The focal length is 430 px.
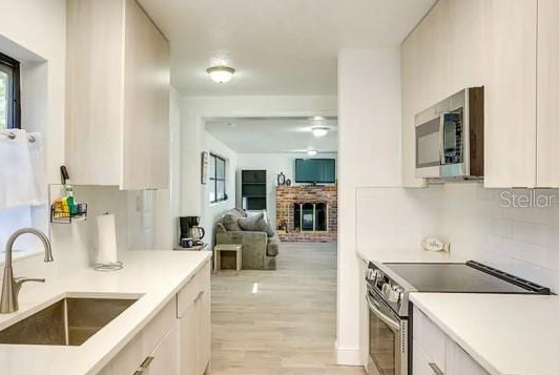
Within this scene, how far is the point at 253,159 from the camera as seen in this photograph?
36.3 feet

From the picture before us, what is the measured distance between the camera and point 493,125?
1649 millimetres

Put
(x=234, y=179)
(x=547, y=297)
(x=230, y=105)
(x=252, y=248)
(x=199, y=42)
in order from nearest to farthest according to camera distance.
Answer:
(x=547, y=297), (x=199, y=42), (x=230, y=105), (x=252, y=248), (x=234, y=179)

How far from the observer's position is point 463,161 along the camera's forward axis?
5.87 ft

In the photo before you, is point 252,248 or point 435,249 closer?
point 435,249

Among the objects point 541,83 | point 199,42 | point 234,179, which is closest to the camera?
point 541,83

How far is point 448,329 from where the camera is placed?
1.37 m

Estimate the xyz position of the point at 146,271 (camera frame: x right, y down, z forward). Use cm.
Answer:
(-66, 42, 212)

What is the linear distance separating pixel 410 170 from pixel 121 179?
5.62 feet

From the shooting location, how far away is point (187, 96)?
14.5 ft

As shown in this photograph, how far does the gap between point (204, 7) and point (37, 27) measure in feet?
4.20

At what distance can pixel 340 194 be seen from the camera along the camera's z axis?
119 inches

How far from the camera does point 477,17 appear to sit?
1.46 metres

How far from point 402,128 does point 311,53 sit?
797 mm

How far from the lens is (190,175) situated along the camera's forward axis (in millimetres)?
4740

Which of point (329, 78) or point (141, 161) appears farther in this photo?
point (329, 78)

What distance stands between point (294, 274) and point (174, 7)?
5.29 meters

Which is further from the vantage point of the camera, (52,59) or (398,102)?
(398,102)

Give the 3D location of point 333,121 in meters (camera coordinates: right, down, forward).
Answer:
(0.70, -0.85, 5.69)

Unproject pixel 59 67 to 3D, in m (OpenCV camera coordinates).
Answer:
(-0.98, -0.53, 1.92)

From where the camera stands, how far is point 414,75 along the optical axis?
265cm

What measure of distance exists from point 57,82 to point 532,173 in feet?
6.21

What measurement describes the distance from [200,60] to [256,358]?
7.06ft
